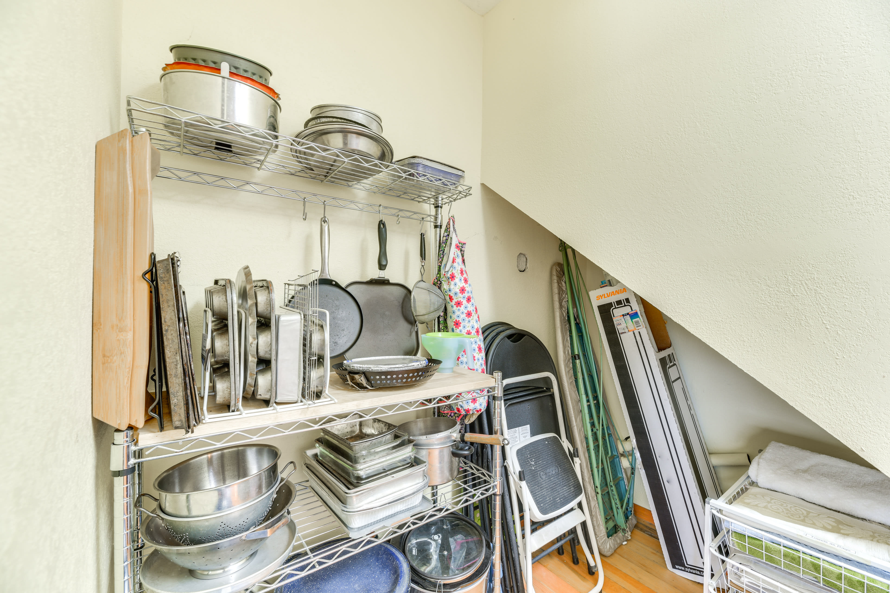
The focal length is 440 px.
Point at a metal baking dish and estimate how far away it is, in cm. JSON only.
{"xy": [367, 489], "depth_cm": 115.5}
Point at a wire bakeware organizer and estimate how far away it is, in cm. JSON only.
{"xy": [309, 361], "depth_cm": 110.5}
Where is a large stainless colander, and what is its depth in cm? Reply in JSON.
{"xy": [225, 548], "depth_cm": 91.6}
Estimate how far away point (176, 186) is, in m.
1.235
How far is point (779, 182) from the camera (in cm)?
111.8
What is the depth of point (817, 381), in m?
1.087
